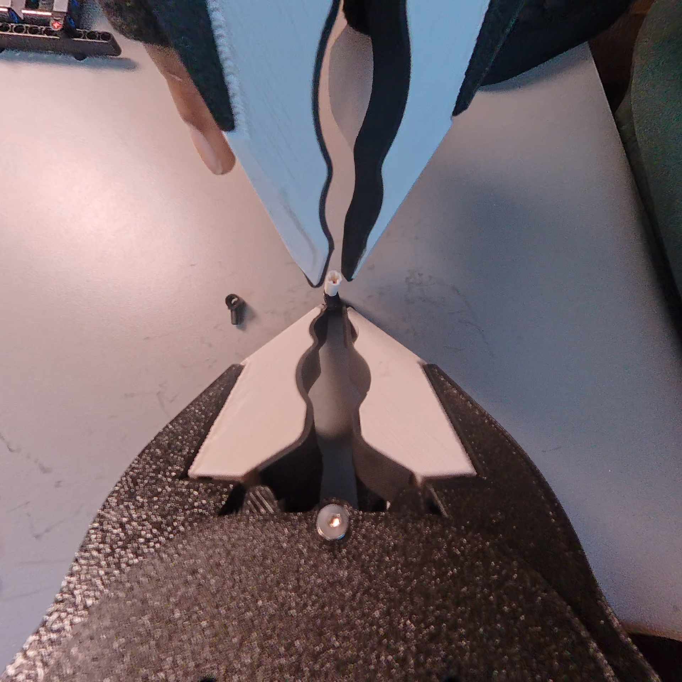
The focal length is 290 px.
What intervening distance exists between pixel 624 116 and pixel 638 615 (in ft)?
0.952

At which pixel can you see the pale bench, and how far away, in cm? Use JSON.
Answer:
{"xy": [111, 258], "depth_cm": 15.4}

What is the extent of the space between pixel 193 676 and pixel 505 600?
0.044 m

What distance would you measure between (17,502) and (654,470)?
0.304 m

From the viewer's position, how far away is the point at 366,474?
7.6cm

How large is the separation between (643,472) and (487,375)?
0.295 ft

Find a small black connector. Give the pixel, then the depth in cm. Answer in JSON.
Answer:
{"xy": [235, 303], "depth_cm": 14.8}

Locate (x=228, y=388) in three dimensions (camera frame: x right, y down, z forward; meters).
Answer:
(-0.034, 0.014, 0.087)

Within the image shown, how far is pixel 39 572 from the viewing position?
0.122 meters

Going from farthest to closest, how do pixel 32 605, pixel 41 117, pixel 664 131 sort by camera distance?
pixel 41 117
pixel 664 131
pixel 32 605

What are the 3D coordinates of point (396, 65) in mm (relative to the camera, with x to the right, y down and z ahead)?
(14, -69, 71)

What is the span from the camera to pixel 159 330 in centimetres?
14.7

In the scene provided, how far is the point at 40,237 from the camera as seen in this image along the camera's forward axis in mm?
154

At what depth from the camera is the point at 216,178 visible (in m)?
0.167

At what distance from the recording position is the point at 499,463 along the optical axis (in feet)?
0.219

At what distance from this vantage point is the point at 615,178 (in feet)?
0.598

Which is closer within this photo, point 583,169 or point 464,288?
point 464,288

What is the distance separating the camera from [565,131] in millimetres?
188

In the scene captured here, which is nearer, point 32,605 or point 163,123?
point 32,605
